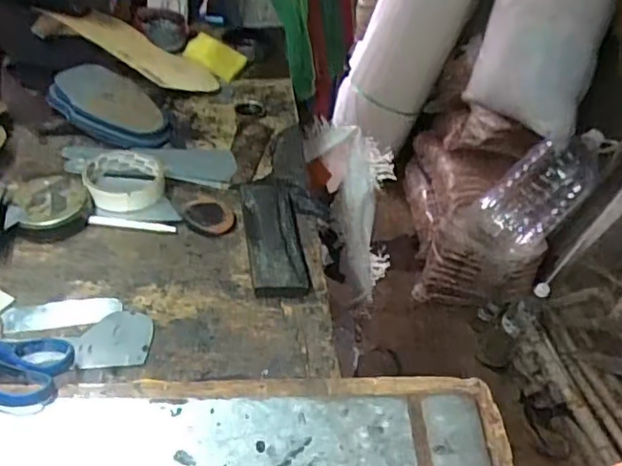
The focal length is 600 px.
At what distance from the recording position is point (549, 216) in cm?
165.2

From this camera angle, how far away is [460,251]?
168.2cm

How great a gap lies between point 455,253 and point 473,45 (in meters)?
0.76

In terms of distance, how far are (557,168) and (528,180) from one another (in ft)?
0.28

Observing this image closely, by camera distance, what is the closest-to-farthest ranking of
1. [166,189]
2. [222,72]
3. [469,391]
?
[469,391], [166,189], [222,72]

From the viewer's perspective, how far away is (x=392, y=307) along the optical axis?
5.786 feet

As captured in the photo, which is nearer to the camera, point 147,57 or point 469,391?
point 469,391

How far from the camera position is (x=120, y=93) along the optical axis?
77.6cm

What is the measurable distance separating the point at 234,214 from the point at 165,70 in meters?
0.31

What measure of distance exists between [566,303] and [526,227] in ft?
1.01

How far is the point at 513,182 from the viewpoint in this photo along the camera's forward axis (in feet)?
5.29

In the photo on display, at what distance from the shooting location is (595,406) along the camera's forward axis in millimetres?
1545

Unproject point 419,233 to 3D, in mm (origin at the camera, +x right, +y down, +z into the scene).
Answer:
(359, 2, 1987)

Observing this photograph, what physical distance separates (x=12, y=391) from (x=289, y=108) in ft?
1.75

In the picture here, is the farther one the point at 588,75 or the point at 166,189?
the point at 588,75

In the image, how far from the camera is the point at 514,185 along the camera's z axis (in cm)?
161.6

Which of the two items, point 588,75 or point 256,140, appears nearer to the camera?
point 256,140

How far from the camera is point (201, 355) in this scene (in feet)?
1.66

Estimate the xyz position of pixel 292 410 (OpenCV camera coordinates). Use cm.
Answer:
(-1.4, 13.1, 43.9)

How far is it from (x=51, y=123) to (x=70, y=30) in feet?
0.48

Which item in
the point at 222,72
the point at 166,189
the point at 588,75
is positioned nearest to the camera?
the point at 166,189

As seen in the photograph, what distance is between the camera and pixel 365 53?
2.18 meters

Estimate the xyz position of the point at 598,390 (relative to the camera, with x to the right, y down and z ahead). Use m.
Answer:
(0.746, 0.407, 1.554)
